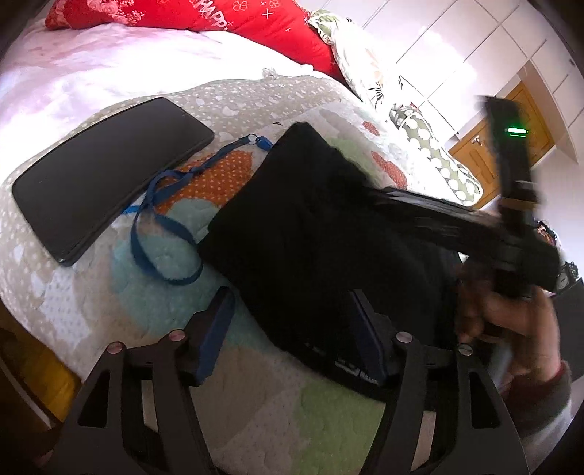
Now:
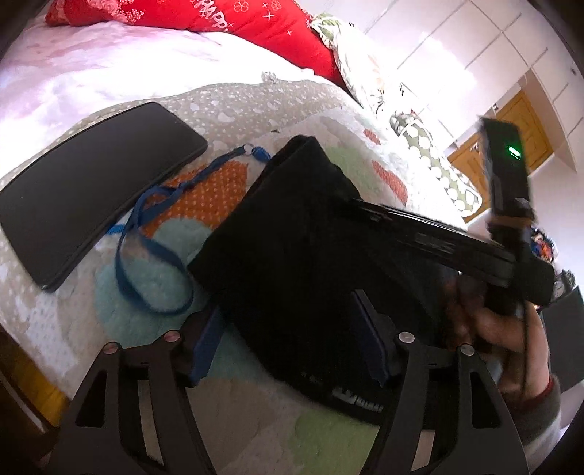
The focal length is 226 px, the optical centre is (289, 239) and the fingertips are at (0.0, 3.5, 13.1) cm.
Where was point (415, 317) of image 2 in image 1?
[419, 300]
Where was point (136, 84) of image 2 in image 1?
[142, 82]
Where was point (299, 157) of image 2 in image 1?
[298, 143]
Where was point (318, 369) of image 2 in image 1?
[320, 342]
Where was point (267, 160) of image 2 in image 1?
[269, 148]
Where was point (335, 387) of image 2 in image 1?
[337, 358]
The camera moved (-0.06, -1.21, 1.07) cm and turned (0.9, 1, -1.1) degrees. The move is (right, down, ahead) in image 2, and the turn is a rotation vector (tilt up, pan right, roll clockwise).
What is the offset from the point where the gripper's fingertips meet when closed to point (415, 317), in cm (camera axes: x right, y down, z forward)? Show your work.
Match in image 1: (419, 300)
Lens distortion: too large to triangulate
Depth ≈ 16.7 cm
Right of the camera ≈ 11.2 cm
Down from the camera ≈ 6.9 cm
Offset = (right, down, depth) - fingertips = (11.2, 6.9, 16.7) - (0.0, 3.5, 13.1) = (11.2, 3.4, 3.6) cm
Between the fingers? no
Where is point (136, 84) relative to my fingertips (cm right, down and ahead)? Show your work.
Match in image 1: (142, 82)
Lens distortion: too large to triangulate
Depth ≈ 15.7 cm
Right of the camera ≈ -16.4 cm
Down from the camera ≈ -16.6 cm
Offset = (right, down, depth) - fingertips = (-16.4, -16.6, 15.7) - (0.0, 3.5, 13.1) = (-16.4, -20.1, 2.6) cm
Between the fingers? no
